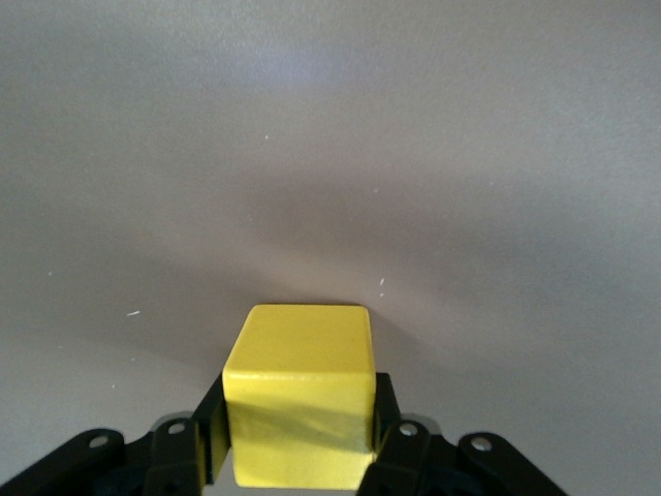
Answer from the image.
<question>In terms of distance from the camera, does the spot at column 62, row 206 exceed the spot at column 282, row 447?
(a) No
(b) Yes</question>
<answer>b</answer>
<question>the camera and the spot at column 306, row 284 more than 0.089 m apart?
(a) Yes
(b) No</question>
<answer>a</answer>
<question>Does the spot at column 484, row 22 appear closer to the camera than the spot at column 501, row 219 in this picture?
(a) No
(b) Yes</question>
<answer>b</answer>
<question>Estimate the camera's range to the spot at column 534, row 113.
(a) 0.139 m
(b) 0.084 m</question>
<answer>a</answer>
